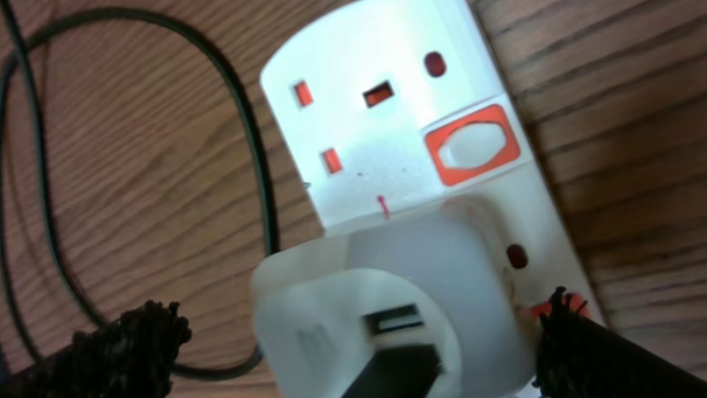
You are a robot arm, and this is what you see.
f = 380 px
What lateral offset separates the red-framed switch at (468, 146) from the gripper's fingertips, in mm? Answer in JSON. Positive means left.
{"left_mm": -28}
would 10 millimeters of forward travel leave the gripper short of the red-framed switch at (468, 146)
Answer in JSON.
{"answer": true}
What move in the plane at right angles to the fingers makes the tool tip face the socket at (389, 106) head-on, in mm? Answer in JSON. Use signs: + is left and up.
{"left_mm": -7, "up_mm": 48}
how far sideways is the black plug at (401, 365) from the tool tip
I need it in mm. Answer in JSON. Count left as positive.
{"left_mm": -8}
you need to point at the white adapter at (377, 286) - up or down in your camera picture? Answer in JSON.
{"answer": "up"}
